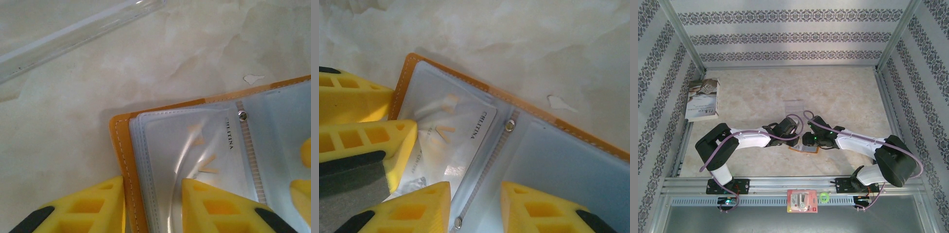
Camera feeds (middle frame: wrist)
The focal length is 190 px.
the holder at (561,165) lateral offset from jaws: 44 millimeters to the right
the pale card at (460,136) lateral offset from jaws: 9 millimeters to the left
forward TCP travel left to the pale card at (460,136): 32 millimeters
